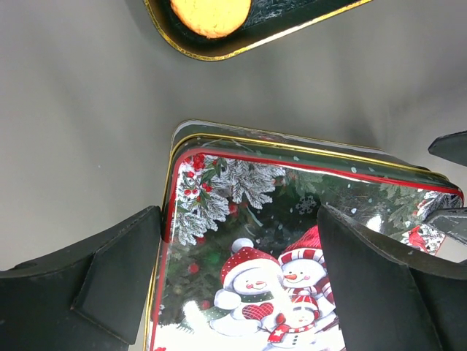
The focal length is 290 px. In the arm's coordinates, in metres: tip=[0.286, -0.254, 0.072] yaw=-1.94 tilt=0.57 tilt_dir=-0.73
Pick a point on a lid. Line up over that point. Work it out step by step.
Lid: pixel (248, 278)
Spot straight below the gripper: (239, 212)
Gap right in the picture ≈ 0.003 m
Gap up in the picture ≈ -0.039 m
Picture right, in the arm's axes = (cos(yaw), sin(yaw)) = (cos(-1.94), sin(-1.94)) = (-0.361, -0.933)
Picture up, in the arm's axes = (-sin(yaw), cos(yaw)) = (0.933, -0.361)
Move = gap right × picture right + gap up × picture up = 0.003 × (-0.361, -0.933) + (-0.039) × (0.933, -0.361) = (-0.037, 0.011) m
Target = tip + move = (0.286, -0.254) + (-0.037, 0.011) = (0.249, -0.243) m
Distance to move = √((-0.037)² + 0.011²) = 0.039 m
Lined up before moving (within 0.02 m)? 0.039 ≥ 0.02, so no
